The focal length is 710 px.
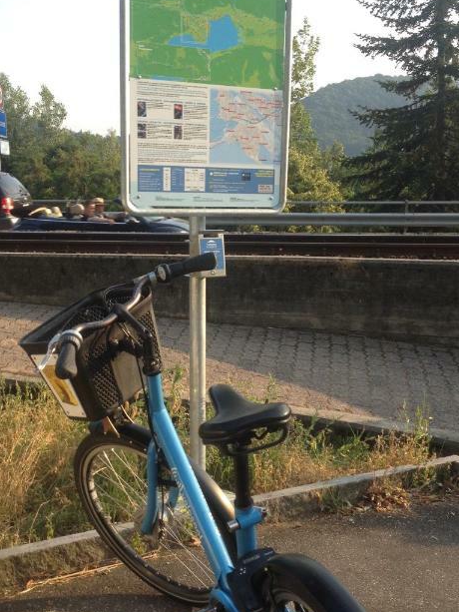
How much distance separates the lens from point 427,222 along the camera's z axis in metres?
8.40

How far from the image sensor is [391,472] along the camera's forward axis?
165 inches

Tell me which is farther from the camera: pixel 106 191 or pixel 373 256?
pixel 106 191

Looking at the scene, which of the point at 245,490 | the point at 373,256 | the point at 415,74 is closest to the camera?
the point at 245,490

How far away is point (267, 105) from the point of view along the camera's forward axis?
12.3 ft

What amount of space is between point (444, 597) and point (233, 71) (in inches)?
107

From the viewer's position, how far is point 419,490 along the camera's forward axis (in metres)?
4.22

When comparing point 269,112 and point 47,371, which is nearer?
point 47,371

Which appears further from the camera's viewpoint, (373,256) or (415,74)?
(415,74)

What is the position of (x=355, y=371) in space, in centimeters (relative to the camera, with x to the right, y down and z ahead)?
(130, 68, 731)

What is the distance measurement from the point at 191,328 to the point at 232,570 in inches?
65.6

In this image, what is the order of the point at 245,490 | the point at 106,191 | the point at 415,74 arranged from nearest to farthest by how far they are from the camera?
the point at 245,490 < the point at 415,74 < the point at 106,191

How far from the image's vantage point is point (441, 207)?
3100 cm

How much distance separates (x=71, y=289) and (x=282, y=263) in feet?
9.50

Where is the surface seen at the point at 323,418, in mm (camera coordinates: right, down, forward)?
(722, 864, 5422)

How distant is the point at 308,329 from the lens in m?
8.83

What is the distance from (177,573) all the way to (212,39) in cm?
258

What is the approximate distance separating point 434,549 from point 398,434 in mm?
1557

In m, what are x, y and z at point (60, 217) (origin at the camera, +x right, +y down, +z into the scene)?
(-4.06, -2.13, 17.16)

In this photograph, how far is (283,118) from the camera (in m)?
3.81

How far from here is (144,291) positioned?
282 centimetres

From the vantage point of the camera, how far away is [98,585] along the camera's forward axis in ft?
10.6

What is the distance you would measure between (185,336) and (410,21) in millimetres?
33828
